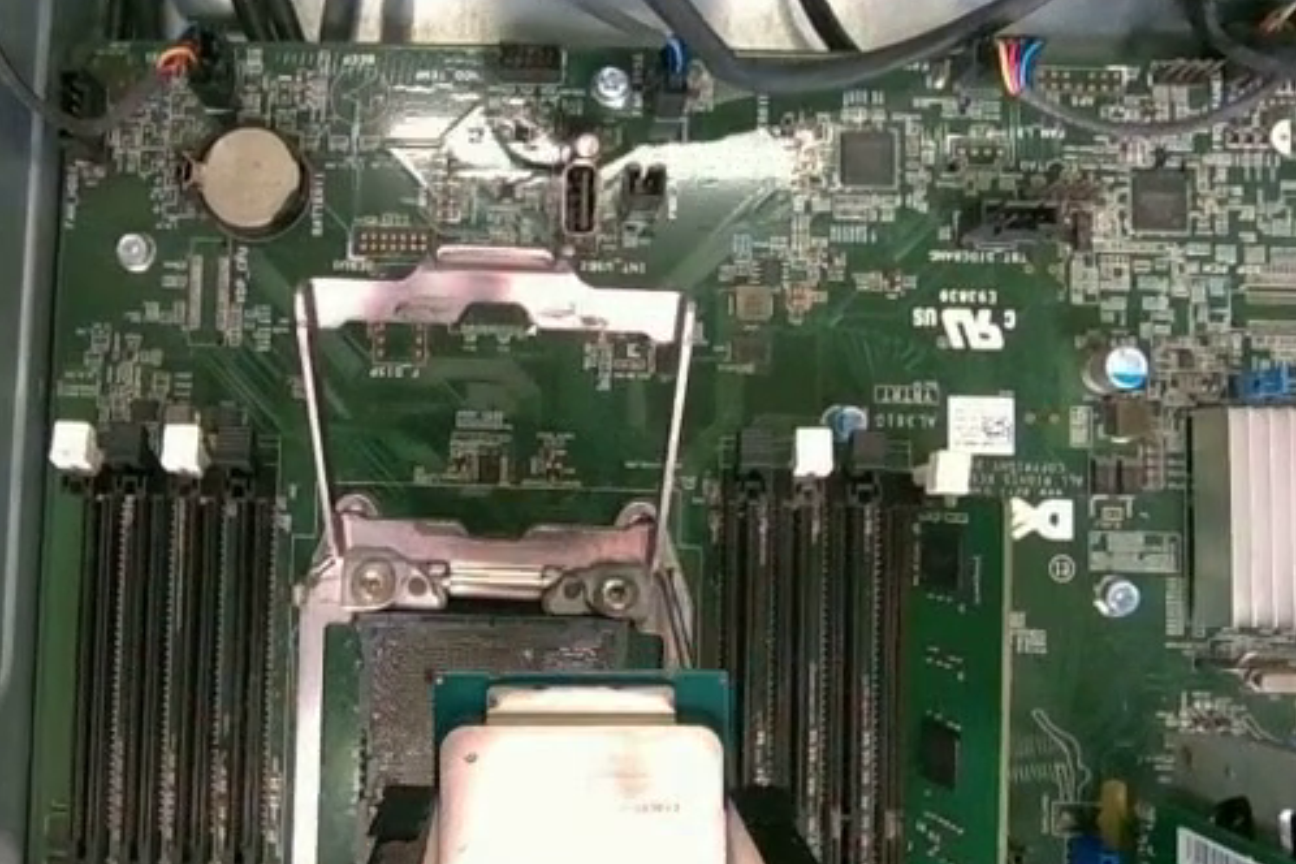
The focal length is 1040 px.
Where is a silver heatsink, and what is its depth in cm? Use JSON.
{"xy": [1273, 472], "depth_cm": 18.6}
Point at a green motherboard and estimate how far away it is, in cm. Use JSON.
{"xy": [943, 615], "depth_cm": 18.1}
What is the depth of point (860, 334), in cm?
20.3
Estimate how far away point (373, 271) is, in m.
0.204
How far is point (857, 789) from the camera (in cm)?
19.5
